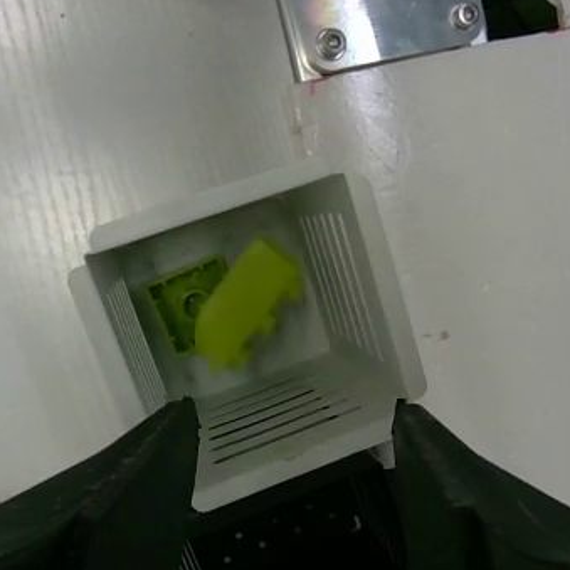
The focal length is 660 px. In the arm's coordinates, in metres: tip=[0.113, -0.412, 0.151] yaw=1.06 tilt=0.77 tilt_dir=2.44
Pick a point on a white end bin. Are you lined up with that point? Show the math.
White end bin: pixel (358, 268)
Where the gripper would land if lowered vertically: (249, 345)
Offset right in the picture ≈ 0.029 m
Offset up in the picture ≈ 0.032 m
Picture right, in the arm's axes = (cos(yaw), sin(yaw)) = (cos(1.06), sin(1.06)) = (0.489, 0.872)
Picture up, in the arm's axes = (-sin(yaw), cos(yaw)) = (-0.872, 0.489)
Move = offset right × picture right + offset up × picture up = 0.029 × (0.489, 0.872) + 0.032 × (-0.872, 0.489) = (-0.014, 0.041) m
New position = tip + move = (0.113, -0.412) + (-0.014, 0.041) = (0.099, -0.371) m
Distance to move = √((-0.014)² + 0.041²) = 0.043 m
Lined up (within 0.02 m)? 0.043 ≥ 0.02, so no
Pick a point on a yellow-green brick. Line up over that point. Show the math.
Yellow-green brick: pixel (246, 305)
Where the gripper would land if lowered vertically: (249, 345)
Offset right in the picture ≈ -0.002 m
Offset up in the picture ≈ 0.017 m
Picture right, in the arm's axes = (cos(yaw), sin(yaw)) = (cos(1.06), sin(1.06)) = (0.489, 0.872)
Picture up, in the arm's axes = (-sin(yaw), cos(yaw)) = (-0.872, 0.489)
Move = offset right × picture right + offset up × picture up = -0.002 × (0.489, 0.872) + 0.017 × (-0.872, 0.489) = (-0.016, 0.007) m
New position = tip + move = (0.113, -0.412) + (-0.016, 0.007) = (0.097, -0.405) m
Distance to move = √((-0.016)² + 0.007²) = 0.017 m
Lined up to begin with (within 0.02 m)? 0.017 < 0.02, so yes
